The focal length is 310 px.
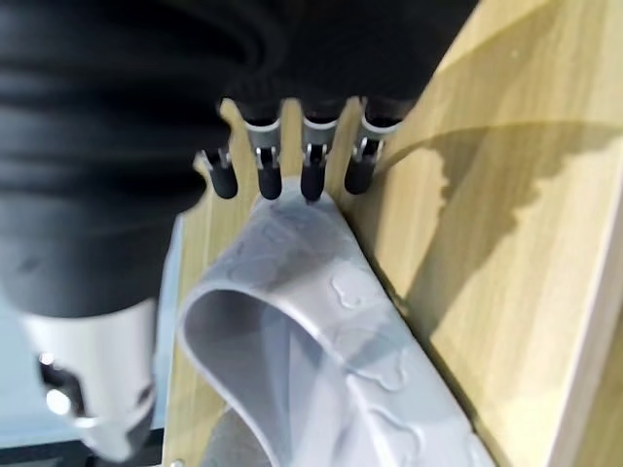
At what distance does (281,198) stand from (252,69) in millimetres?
111

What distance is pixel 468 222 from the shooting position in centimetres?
11.3

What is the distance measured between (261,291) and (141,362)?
1.90 inches

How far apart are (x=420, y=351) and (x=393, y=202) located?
2.78 inches

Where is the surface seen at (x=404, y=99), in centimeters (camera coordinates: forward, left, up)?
(7.7, -2.7, 3.7)

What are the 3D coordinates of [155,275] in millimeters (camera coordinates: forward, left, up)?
(66, 30, -6)

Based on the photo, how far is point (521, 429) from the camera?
0.315 ft

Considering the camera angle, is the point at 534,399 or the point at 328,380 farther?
the point at 328,380

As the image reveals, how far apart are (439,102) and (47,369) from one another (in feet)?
0.499

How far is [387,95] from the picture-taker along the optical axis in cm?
7.4

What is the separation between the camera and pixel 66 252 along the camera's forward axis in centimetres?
5.3

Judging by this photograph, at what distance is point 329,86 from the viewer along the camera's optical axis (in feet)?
0.222

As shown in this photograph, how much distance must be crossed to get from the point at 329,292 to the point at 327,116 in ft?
0.212

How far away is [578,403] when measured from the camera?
0.087m

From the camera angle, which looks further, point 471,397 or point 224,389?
point 224,389

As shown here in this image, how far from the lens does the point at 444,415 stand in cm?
10.1

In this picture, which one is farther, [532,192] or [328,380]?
[328,380]

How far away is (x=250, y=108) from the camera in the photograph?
0.100 m

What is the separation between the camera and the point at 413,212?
0.139 m

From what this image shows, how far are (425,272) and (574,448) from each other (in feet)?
0.231

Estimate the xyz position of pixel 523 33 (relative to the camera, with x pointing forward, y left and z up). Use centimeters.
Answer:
(9.5, -7.0, 6.7)
